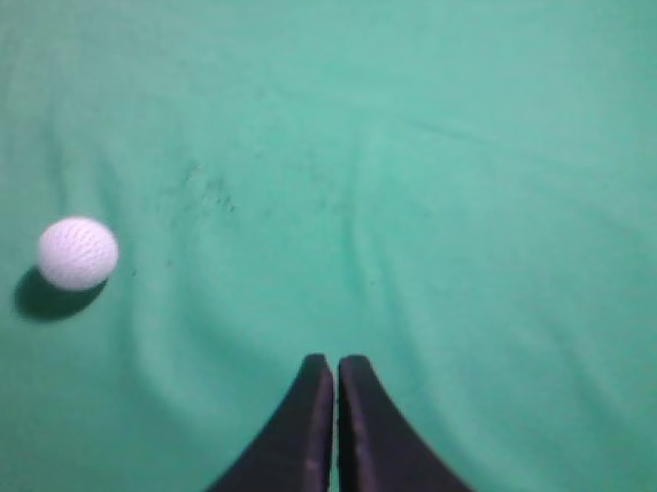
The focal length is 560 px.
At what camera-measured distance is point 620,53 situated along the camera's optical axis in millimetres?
433

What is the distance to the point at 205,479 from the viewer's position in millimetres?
286

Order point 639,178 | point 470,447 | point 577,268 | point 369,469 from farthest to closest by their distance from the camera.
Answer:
point 639,178, point 577,268, point 470,447, point 369,469

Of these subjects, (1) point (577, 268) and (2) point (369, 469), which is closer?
(2) point (369, 469)

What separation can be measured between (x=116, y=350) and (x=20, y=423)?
0.184 feet

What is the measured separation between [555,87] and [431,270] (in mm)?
182

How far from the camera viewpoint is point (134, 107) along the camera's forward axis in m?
0.388

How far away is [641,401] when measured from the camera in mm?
319

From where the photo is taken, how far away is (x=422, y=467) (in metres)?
0.074

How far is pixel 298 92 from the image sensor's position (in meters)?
0.403

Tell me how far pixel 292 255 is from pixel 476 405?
13.6 centimetres

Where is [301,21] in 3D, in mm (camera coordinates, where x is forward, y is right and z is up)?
(433, -21, 174)

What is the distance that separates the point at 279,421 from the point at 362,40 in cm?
38.9

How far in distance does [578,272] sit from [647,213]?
0.069 metres

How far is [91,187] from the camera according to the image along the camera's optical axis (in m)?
0.358

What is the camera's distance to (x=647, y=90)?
0.418 m

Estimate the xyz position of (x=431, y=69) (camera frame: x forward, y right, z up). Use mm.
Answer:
(418, 77, 133)

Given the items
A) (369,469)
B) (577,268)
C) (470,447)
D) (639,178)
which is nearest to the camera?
(369,469)

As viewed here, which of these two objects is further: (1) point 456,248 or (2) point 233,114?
(2) point 233,114

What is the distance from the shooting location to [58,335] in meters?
0.314

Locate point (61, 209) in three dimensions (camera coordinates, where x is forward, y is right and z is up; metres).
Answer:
(0.349, -0.163, 0.023)

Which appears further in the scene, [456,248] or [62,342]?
[456,248]

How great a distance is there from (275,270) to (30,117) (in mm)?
197
